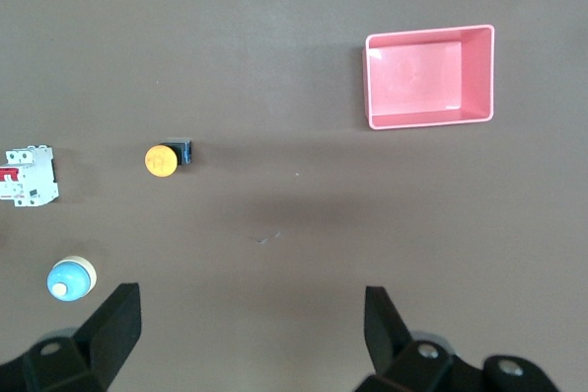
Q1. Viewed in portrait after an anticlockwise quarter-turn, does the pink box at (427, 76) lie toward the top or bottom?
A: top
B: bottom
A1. A

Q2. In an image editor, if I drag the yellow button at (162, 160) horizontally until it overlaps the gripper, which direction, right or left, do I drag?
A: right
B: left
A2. A

